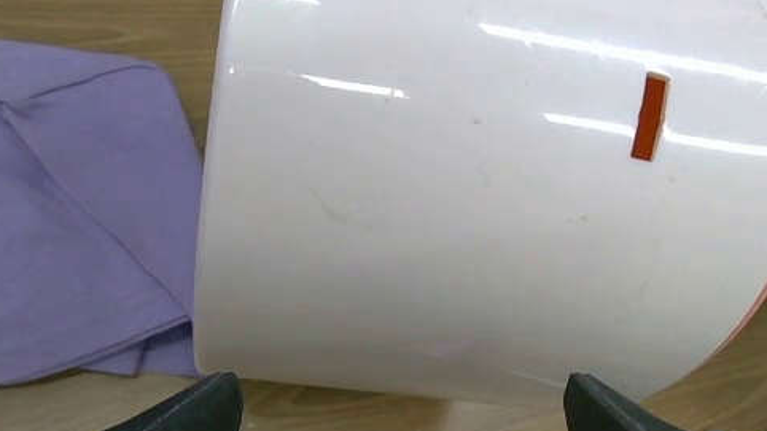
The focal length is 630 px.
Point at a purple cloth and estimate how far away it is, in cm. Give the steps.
Position in the image: (58, 163)
Endpoints: (57, 48), (57, 371)
Size in pixels = 371 - 48 = 323 px
True size: about 16.5 cm
Distance from the camera = focal length * true size / size in pixels = 630 * 16.5 / 323 = 32.2 cm
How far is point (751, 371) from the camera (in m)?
0.479
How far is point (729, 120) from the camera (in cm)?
16.9
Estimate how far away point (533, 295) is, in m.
0.183
